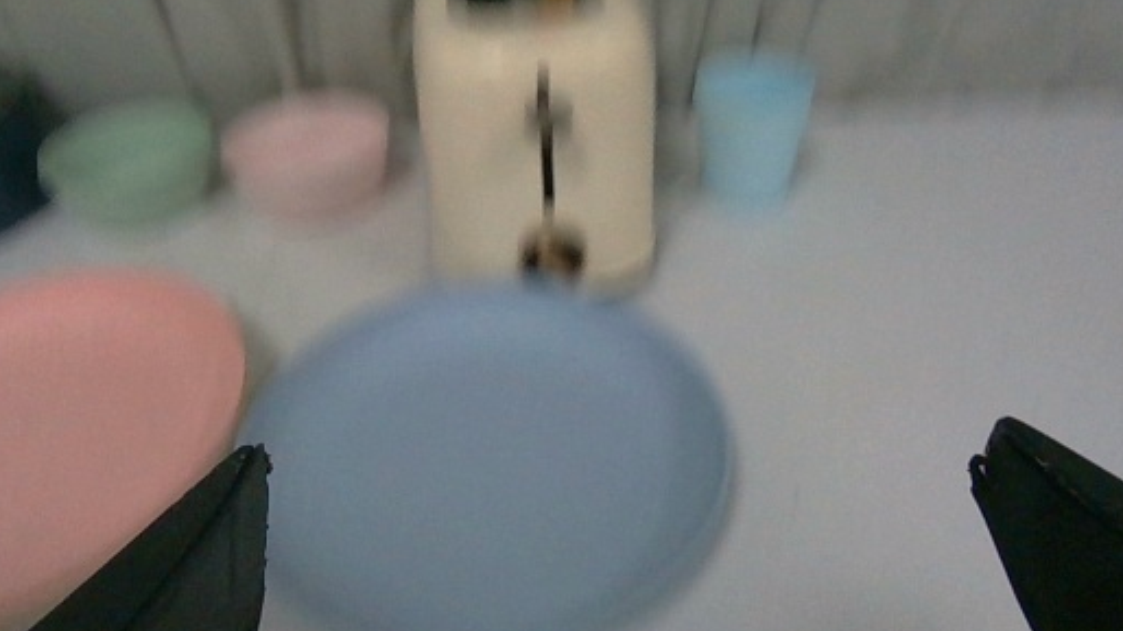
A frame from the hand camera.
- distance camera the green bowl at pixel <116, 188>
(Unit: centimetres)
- 57.4 cm
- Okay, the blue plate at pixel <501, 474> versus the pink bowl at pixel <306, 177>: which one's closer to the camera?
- the blue plate
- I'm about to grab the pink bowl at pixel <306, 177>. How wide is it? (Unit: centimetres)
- 11.6 cm
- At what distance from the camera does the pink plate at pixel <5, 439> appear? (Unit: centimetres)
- 43.8 cm
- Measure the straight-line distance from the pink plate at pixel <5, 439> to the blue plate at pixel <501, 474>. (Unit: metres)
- 0.255 m
